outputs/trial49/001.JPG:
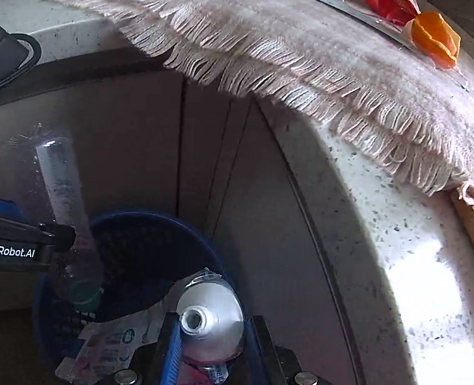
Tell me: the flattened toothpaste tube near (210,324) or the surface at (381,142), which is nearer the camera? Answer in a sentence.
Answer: The flattened toothpaste tube near (210,324) is in front.
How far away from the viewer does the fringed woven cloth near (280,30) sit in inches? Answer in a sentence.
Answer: That's 7.1 inches.
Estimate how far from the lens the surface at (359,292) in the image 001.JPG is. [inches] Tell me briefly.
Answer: Roughly 4.4 inches from the viewpoint.
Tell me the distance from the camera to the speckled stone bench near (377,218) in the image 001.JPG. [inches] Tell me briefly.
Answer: 4.5 inches, roughly.
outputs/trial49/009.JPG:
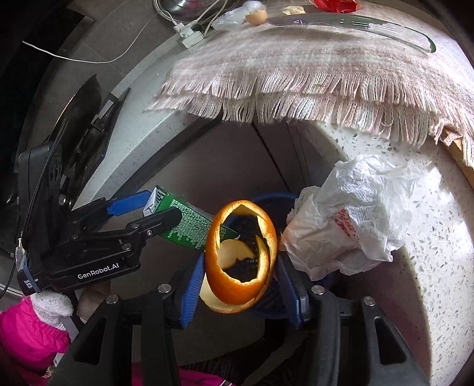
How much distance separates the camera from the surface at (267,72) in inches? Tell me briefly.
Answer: Maybe 5.1 inches.
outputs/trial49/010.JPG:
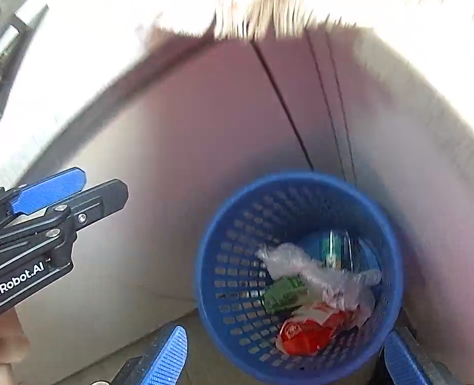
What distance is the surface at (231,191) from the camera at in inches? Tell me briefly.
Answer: Close to 18.1 inches.
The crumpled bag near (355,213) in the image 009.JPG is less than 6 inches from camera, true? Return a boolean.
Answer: true
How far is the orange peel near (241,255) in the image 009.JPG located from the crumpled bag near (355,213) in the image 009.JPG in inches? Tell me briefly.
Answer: Best guess: 3.1 inches.
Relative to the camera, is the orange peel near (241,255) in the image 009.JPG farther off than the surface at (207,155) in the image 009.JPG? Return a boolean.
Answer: false
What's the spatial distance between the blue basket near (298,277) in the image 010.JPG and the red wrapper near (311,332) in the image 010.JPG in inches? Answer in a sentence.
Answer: It's about 3.8 inches.
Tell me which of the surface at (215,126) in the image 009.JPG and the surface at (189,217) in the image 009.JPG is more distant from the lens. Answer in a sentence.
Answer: The surface at (215,126) in the image 009.JPG, it's more distant.
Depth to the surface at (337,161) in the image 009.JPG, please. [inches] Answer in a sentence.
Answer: Its depth is about 3.8 inches.
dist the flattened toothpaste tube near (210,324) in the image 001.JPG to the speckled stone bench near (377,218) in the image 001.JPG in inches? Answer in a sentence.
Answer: They're about 3.1 inches apart.
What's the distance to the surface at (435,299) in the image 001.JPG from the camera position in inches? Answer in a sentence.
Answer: I'd estimate 3.9 inches.
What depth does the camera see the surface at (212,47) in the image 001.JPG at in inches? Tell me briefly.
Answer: Roughly 7.1 inches.
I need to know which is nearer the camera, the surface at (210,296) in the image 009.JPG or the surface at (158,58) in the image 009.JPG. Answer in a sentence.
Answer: That's the surface at (210,296) in the image 009.JPG.
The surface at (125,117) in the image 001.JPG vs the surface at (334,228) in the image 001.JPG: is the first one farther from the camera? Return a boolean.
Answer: true
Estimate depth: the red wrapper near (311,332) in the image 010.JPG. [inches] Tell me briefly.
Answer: 15.5 inches from the camera.
